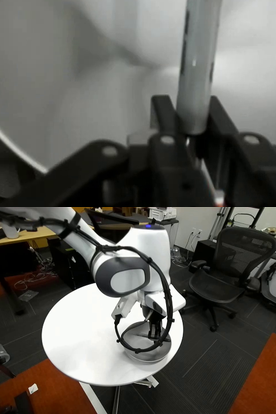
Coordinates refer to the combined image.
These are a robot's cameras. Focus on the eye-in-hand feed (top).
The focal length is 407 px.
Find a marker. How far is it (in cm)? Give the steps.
Position in the image: (206, 0)
Edges: (186, 3), (220, 7)
Apparent size = √((220 - 186)² + (7 - 3)²) = 34 px
Real size ≈ 1.1 cm
Depth = focal length × real size / apparent size = 407 × 1.1 / 34 = 13.2 cm
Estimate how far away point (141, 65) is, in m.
0.228
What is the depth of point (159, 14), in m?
0.215
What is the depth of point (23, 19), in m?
0.179
